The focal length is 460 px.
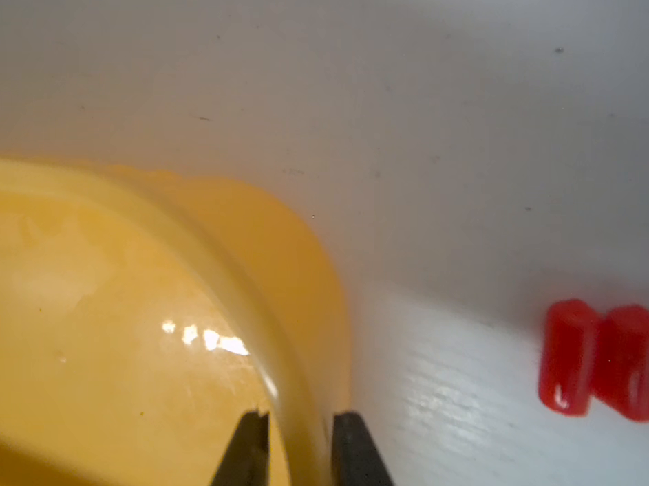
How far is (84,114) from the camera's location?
5.82 inches

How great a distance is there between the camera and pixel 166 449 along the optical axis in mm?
168

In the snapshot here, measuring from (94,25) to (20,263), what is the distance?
86mm

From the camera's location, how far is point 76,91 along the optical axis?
0.147 meters

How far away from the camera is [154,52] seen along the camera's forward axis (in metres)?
0.135

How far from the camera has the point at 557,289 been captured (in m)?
0.122

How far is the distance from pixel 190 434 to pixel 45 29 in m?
0.138

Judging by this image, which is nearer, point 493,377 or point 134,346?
point 493,377

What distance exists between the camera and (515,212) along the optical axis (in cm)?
12.0

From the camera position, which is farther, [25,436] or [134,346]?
[25,436]

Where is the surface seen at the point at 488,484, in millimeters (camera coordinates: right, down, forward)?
(44, 60, 141)

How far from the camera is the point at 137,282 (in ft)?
0.503

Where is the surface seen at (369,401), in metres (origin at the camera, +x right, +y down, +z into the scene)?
(0.012, 0.042, 0.145)

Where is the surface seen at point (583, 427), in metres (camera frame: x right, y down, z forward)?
(0.064, 0.042, 0.130)

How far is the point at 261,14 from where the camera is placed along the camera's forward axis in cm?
12.3

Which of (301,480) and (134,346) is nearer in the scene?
(301,480)

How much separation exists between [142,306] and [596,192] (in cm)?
13.5

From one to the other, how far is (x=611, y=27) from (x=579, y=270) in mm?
53

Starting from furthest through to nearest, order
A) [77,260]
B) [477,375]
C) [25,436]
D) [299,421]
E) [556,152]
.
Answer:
[25,436] > [77,260] > [477,375] > [556,152] > [299,421]

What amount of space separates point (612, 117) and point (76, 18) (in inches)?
6.17

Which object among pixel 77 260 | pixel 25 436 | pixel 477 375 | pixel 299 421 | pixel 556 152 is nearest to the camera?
pixel 299 421

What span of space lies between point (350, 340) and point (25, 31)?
0.480 ft

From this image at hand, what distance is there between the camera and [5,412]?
0.613 ft
